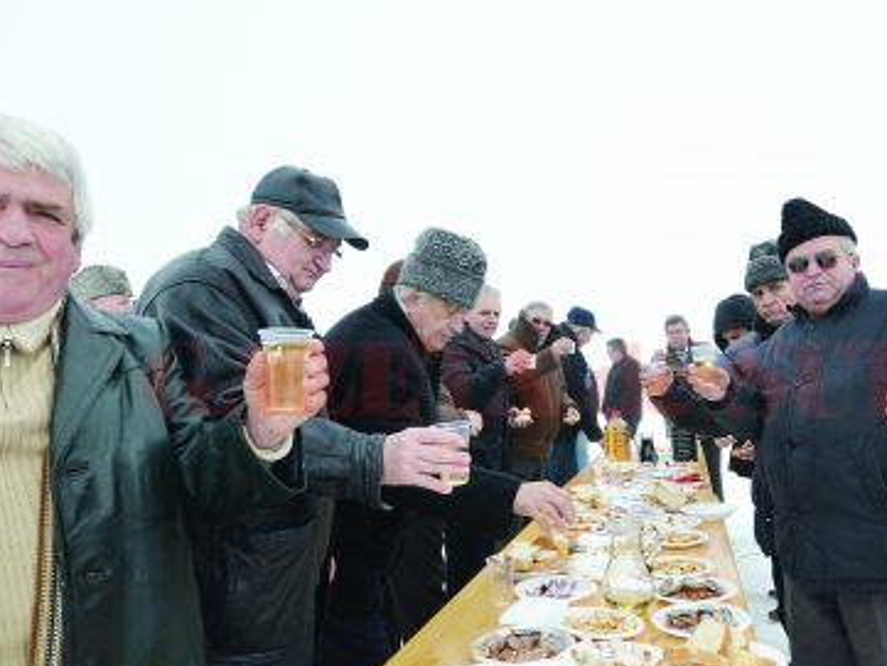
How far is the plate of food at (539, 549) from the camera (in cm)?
307.3
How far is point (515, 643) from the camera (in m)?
2.111
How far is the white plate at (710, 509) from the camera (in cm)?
398.2
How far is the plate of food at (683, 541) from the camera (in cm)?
342.2
